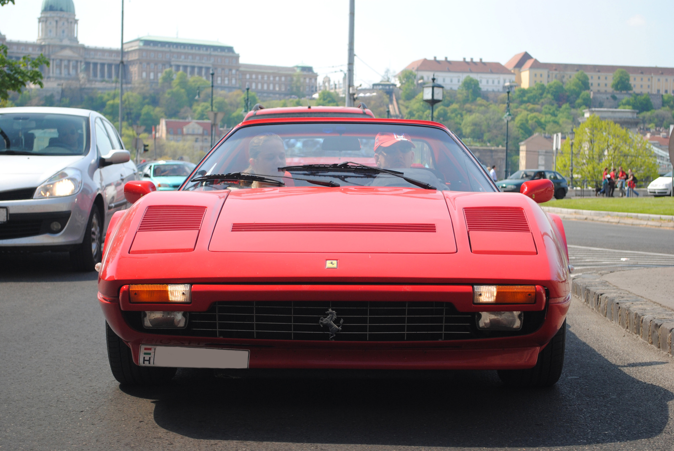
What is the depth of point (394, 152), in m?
3.826
